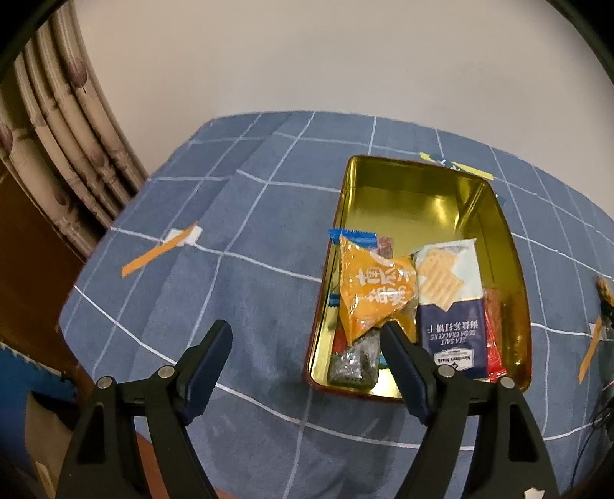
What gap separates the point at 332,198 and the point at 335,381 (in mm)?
205

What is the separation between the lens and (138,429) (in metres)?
0.14

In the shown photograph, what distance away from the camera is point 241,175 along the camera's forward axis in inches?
12.00

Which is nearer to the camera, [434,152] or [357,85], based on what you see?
[434,152]

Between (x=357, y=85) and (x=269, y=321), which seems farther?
(x=357, y=85)

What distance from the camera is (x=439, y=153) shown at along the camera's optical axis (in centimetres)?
31.7

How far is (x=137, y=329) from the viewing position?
0.676ft

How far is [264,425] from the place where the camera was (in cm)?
15.1

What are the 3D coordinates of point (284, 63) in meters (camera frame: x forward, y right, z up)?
(0.345, -0.042, 0.388)

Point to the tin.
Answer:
(518, 269)

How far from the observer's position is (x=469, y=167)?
0.29 m

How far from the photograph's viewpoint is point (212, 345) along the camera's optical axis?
8.5 centimetres

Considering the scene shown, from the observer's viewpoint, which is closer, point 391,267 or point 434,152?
point 391,267

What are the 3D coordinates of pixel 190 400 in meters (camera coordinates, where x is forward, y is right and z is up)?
(0.061, -0.038, -0.045)

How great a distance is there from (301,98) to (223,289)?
16.29 inches

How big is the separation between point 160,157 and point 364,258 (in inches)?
33.19

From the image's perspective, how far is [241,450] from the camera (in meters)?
0.14

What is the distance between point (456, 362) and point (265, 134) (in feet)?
1.44
